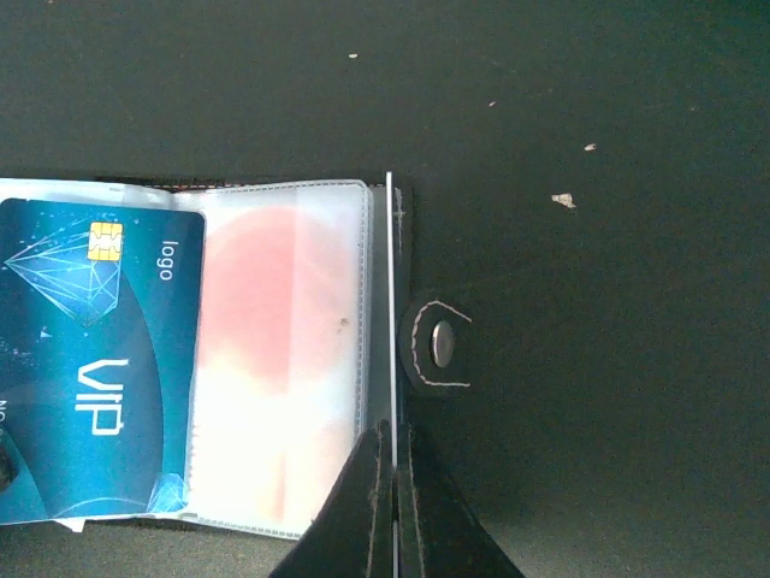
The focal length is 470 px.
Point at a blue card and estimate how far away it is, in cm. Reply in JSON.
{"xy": [100, 282], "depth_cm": 12.8}
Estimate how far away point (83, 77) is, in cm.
15.9
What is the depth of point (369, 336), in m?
0.127
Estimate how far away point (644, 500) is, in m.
0.124
